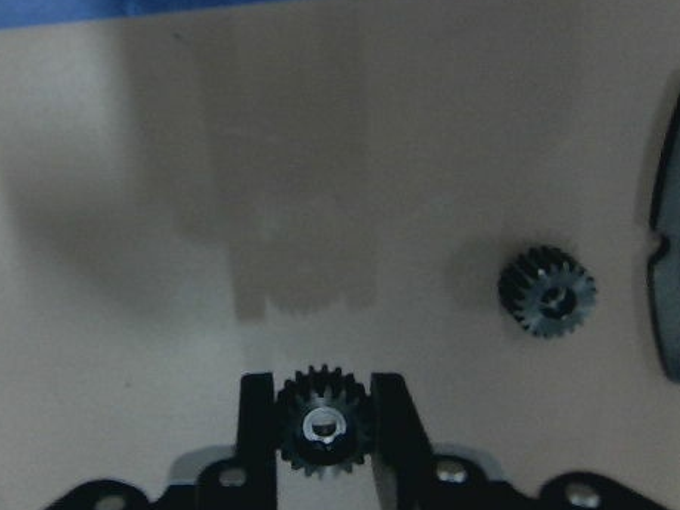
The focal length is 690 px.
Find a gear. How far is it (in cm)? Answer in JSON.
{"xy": [549, 293], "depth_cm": 17.8}
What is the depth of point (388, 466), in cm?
13.3
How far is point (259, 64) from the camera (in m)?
0.157
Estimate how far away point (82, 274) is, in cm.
16.8
